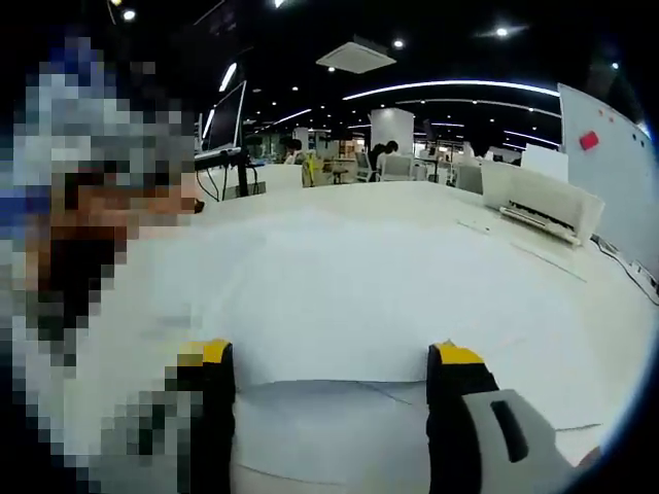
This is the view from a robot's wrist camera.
Which one is deeper in the image, the top sheet at (340, 298) or the point at (218, 133)?
A) the point at (218, 133) B) the top sheet at (340, 298)
A
Depth of the point at (413, 316) from the viewer?
A) 2.4 cm B) 14.4 cm C) 4.4 cm D) 7.9 cm
B
Find the difference in distance from the camera, the point at (466, 313) versus the point at (339, 367).
A) 1.7 cm B) 3.4 cm C) 0.8 cm D) 0.4 cm
B
Tell me the distance from the camera to the point at (370, 118).
A) 1894.6 cm B) 1001.0 cm C) 528.9 cm D) 3585.6 cm
C
Is the point at (346, 399) less than 20 cm from the camera?
A) No B) Yes
B
